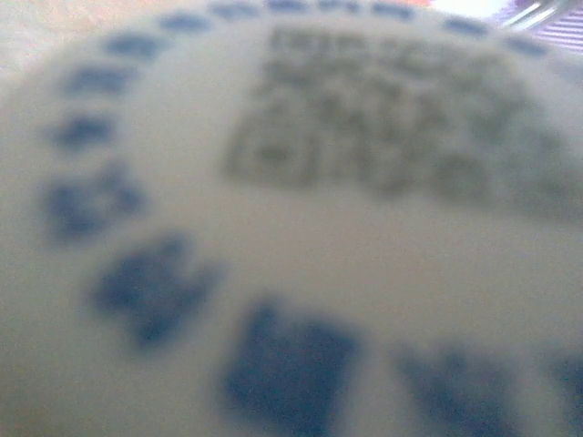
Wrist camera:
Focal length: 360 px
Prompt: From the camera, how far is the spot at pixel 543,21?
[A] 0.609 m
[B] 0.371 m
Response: A

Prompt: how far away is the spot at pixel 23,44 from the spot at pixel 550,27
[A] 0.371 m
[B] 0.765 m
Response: B

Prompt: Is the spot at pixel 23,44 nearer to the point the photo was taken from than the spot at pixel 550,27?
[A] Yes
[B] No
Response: A

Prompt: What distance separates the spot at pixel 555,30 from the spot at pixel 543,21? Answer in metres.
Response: 0.025 m

